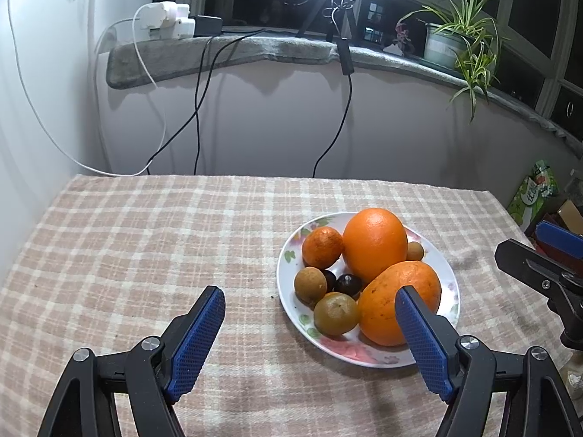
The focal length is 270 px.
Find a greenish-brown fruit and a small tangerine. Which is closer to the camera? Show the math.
Greenish-brown fruit: pixel (336, 314), depth ≈ 17.9 cm
Small tangerine: pixel (322, 247), depth ≈ 22.7 cm
Comparison: 17.9 < 22.7
Answer: greenish-brown fruit
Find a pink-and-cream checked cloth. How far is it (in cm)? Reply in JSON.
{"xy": [143, 251], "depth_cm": 24.8}
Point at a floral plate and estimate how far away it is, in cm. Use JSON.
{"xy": [452, 277], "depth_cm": 24.0}
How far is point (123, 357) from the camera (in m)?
0.063
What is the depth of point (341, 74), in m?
0.433
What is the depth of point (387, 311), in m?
0.169
